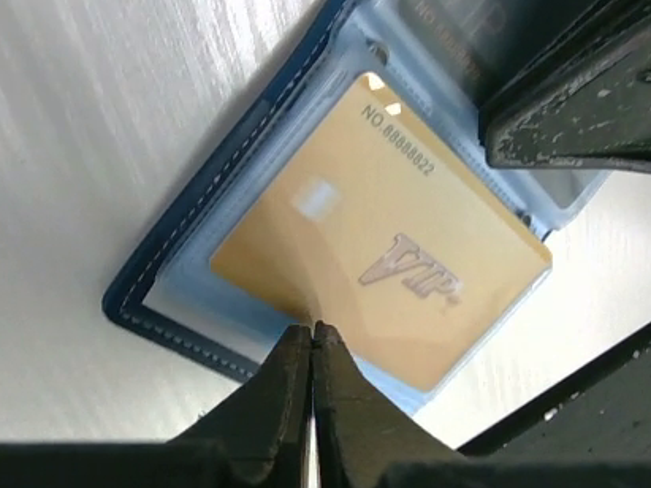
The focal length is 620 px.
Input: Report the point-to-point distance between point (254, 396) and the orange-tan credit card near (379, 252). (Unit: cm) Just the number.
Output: 5.4
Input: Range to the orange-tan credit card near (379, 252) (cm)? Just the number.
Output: 14.0
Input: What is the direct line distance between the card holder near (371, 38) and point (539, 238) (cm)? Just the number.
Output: 8.3
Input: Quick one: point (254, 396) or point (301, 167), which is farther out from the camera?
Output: point (301, 167)
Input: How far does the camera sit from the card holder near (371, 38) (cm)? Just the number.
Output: 13.2
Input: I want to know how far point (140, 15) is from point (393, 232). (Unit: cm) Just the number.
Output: 6.8
